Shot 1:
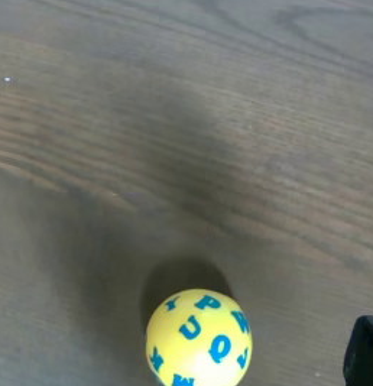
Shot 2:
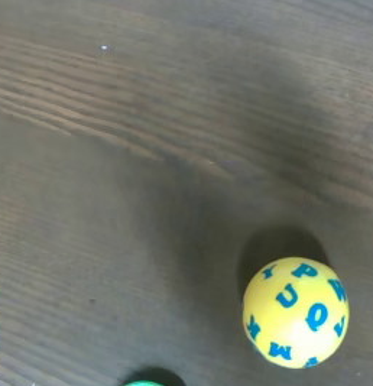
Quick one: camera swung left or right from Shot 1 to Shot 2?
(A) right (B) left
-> B
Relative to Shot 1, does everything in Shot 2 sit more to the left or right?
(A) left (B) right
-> B
